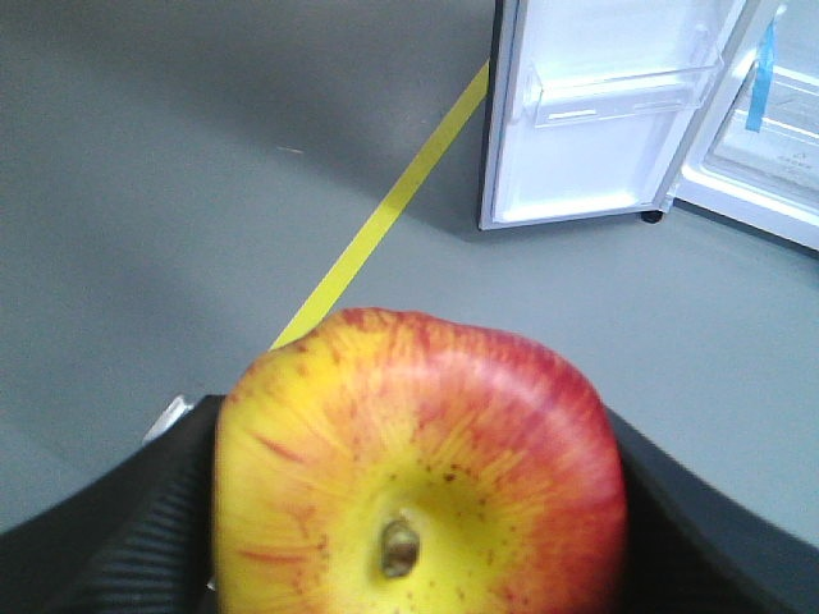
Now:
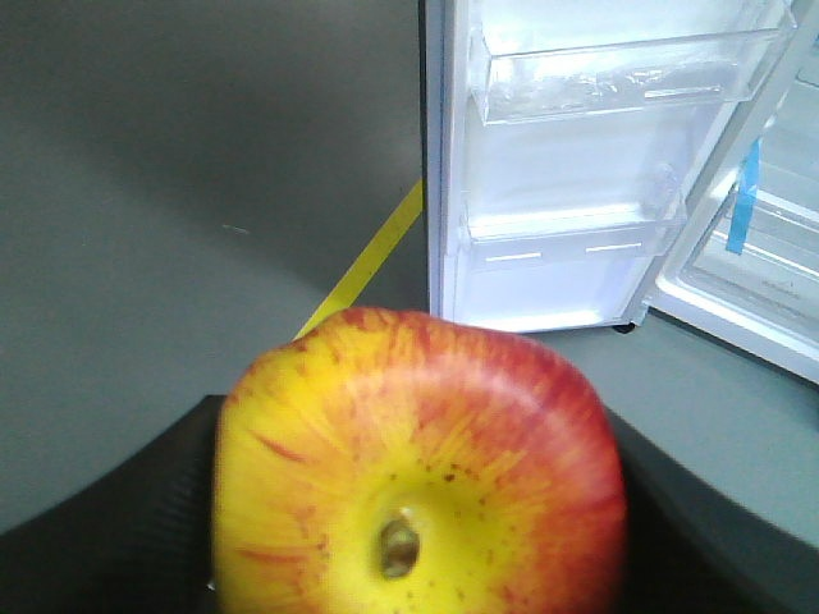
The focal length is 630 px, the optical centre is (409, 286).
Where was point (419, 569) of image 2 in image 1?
moved
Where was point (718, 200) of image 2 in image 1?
[739, 78]
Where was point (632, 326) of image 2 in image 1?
[660, 215]
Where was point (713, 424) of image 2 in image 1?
[738, 290]
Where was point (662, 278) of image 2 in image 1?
[687, 166]
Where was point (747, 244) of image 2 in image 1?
[766, 119]
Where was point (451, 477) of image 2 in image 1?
moved
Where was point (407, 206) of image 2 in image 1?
[447, 124]
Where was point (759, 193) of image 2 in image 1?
[776, 68]
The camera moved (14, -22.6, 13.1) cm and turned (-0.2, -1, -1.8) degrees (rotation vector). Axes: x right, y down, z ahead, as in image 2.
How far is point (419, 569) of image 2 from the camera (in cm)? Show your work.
Same point in image 1: it moved, so can't triangulate
Depth ≈ 9.2 cm
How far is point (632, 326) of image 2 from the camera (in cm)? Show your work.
Same point in image 1: (660, 215)
Lens distortion: small
With the camera's turn undone = (660, 215) rotated by (0.2, 1, 1.8) degrees = (675, 220)
Shift in y = 220 - 326 = -106 px
Pixels from centre = 220 - 286 = -66 px
Depth = (focal length · move down - pixels from centre · move ahead) / shift = (630 · (-22.6) - (-66) · 13.1) / (-106) = (-14238 - (-864.6)) / (-106) = -13373.4 / (-106) = 126.2 cm
